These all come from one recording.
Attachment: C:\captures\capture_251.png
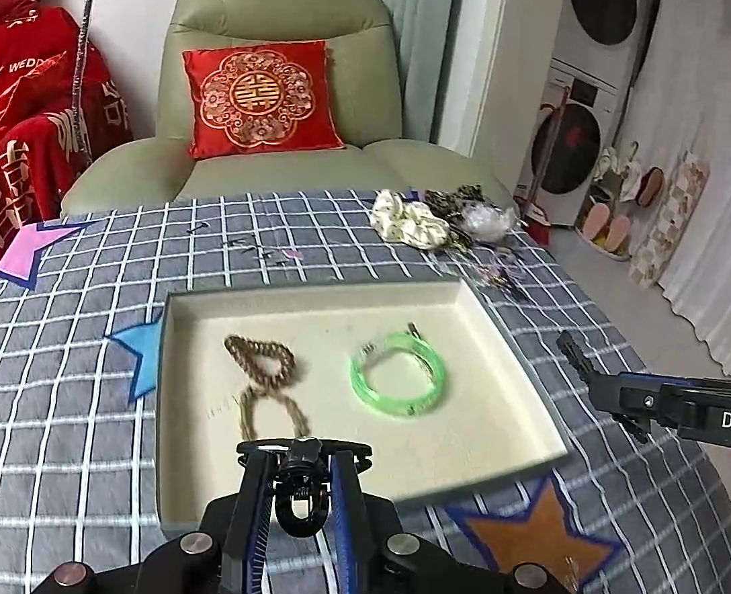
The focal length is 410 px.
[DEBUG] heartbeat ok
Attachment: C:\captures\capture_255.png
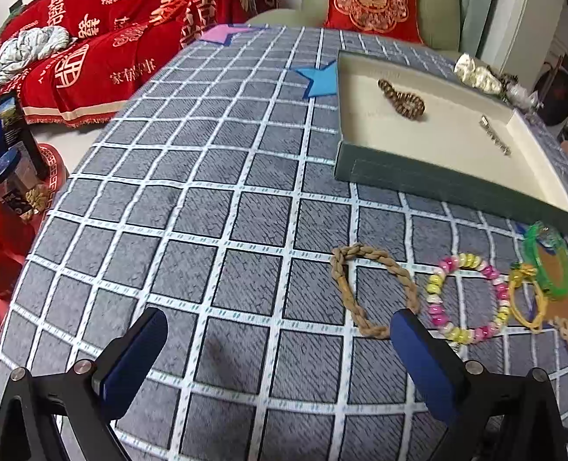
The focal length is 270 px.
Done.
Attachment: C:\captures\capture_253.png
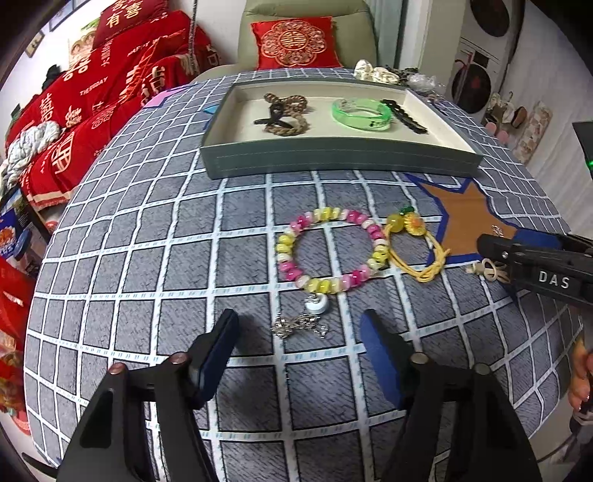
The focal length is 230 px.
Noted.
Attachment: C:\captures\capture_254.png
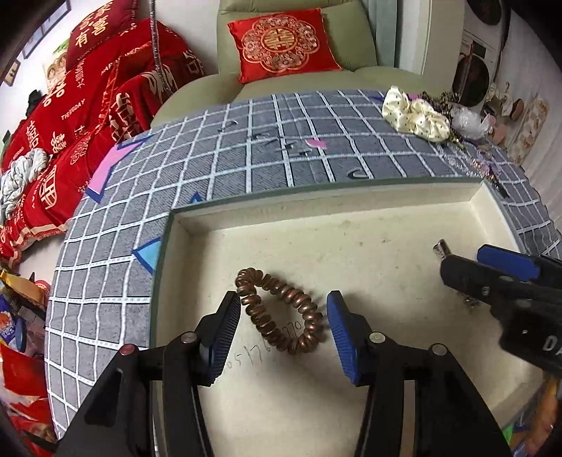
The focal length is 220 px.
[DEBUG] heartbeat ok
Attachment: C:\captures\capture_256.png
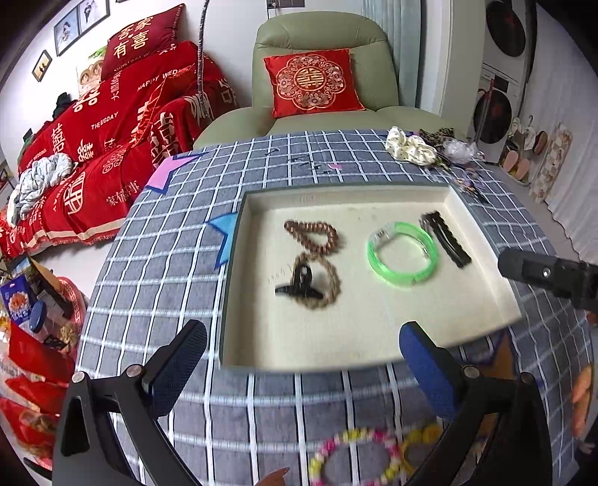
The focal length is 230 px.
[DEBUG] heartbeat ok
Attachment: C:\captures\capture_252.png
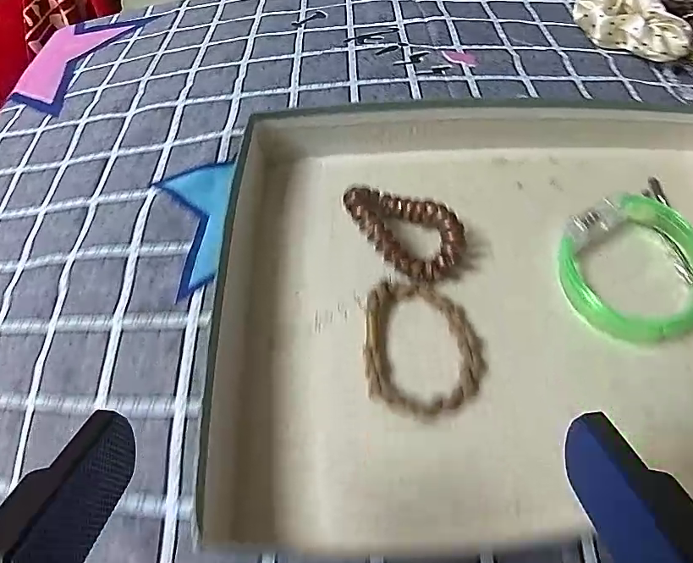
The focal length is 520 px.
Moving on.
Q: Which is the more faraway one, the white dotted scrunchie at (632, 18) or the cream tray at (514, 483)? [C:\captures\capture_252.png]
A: white dotted scrunchie
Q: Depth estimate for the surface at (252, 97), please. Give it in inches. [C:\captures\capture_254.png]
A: 22.8
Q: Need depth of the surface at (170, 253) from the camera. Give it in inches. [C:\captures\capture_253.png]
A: 5.8
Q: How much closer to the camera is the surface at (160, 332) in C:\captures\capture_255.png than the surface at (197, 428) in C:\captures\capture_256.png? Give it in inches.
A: 1.8
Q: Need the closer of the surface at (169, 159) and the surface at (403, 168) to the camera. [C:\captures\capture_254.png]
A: surface at (403, 168)
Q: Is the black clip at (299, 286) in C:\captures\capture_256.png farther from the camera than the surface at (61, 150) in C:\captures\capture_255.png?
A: no
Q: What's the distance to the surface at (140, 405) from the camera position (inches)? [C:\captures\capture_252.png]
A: 8.2
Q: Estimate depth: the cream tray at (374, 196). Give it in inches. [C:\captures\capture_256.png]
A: 11.3
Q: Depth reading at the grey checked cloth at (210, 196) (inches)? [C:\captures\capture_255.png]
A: 7.0
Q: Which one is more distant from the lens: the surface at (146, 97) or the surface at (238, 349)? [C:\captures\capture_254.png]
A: surface at (146, 97)
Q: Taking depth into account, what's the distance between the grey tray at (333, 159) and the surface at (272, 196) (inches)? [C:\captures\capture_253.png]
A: 2.4
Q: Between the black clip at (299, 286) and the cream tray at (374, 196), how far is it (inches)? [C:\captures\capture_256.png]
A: 6.5
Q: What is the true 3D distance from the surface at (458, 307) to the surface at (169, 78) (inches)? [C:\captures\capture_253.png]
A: 43.4
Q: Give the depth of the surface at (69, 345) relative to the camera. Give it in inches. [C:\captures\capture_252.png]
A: 8.9
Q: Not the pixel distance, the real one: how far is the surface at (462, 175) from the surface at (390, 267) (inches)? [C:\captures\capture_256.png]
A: 12.0
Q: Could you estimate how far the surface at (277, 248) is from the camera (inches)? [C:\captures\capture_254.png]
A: 6.2
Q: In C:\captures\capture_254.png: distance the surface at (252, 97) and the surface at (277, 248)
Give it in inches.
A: 24.9
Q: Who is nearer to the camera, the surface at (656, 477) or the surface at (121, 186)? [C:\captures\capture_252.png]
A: surface at (656, 477)
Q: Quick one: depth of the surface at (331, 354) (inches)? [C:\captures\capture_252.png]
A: 8.4
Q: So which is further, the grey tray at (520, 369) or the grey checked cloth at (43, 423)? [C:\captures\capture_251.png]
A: grey tray
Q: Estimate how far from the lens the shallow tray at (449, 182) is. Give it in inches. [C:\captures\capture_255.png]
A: 6.6
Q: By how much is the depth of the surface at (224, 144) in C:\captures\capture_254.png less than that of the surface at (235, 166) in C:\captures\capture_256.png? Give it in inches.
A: 5.7
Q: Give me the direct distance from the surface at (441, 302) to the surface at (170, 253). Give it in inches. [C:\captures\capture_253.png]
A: 7.5
